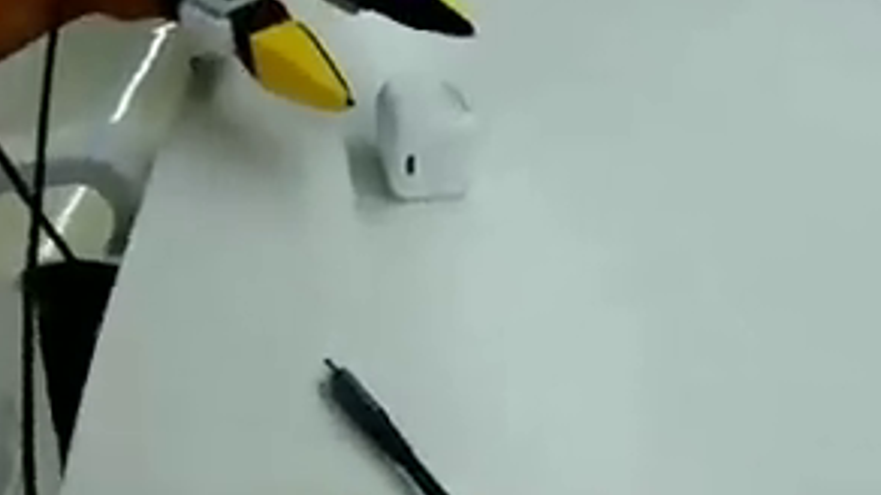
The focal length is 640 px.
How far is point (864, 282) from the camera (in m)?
0.221
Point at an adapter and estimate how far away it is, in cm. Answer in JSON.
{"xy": [420, 134], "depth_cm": 24.2}
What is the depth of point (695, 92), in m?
0.371
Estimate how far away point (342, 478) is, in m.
0.156
